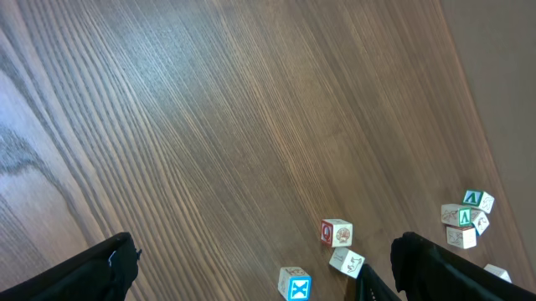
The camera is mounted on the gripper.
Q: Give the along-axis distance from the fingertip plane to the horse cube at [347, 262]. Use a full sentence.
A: Ignoring sideways offset, the horse cube at [347, 262] is ahead of the fingertips along the gripper's axis by 18.4 centimeters.
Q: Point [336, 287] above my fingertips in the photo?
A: No.
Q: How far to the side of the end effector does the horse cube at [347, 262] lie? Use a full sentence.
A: To line the gripper up with the horse cube at [347, 262], it needs to move 10.4 centimeters right.
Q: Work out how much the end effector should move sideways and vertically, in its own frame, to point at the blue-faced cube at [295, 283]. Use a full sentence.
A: The in-plane displacement from the gripper axis to the blue-faced cube at [295, 283] amounts to 3.3 centimeters right and 21.7 centimeters down.
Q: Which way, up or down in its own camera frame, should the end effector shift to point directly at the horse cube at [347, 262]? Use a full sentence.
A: In image space, the end effector points at the horse cube at [347, 262] after moving down.
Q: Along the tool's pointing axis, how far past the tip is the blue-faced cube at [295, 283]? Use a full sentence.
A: Counting only the direction the gripper points, the blue-faced cube at [295, 283] is ahead of the jaw tips by 15.3 centimeters.
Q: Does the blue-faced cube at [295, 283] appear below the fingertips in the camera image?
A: Yes.
